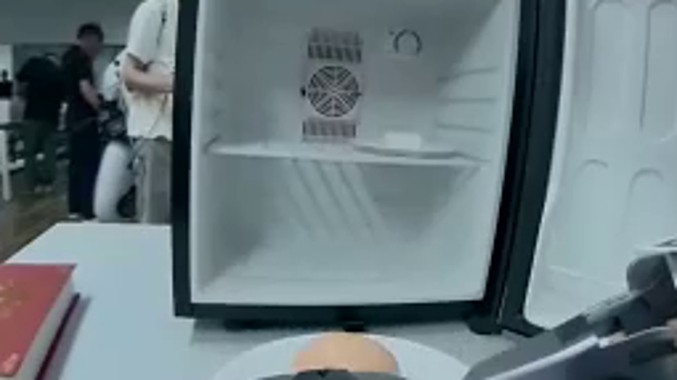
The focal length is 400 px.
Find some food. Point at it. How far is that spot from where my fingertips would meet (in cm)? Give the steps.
Where the fingertips would meet: pixel (345, 362), depth ~ 11.0 cm
Food: pixel (349, 354), depth ~ 20.8 cm
Forward = object depth - fingertip depth = 20.8 - 11.0 = 9.8 cm
Right of the fingertips ~ 0.9 cm
Down from the fingertips ~ 4.3 cm
Distance = sqrt(forward**2 + right**2 + down**2) = sqrt(9.8**2 + 0.9**2 + 4.3**2) = 10.7 cm
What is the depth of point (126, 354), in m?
0.424
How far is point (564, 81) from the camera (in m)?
0.398
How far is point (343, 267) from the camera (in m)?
0.568
